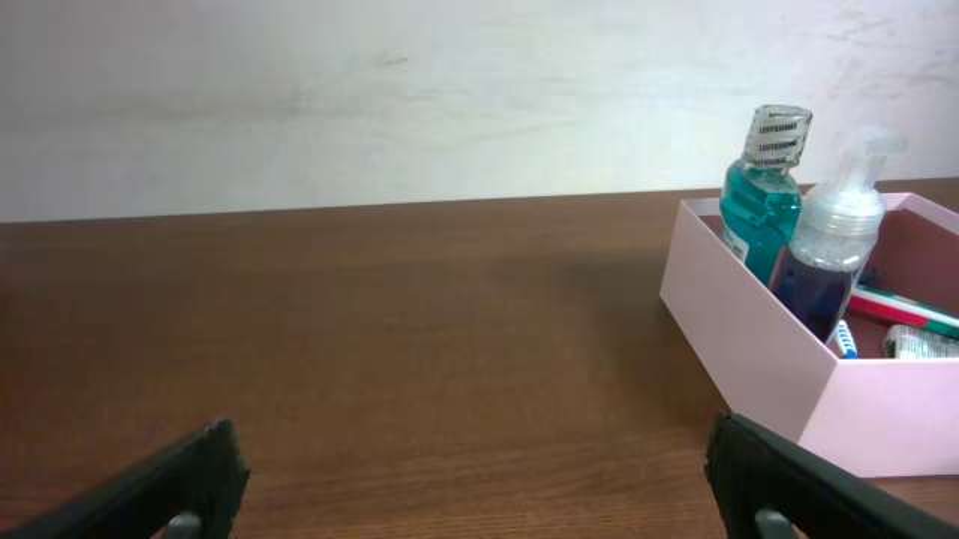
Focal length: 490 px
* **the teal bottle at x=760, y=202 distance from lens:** 30.1 cm
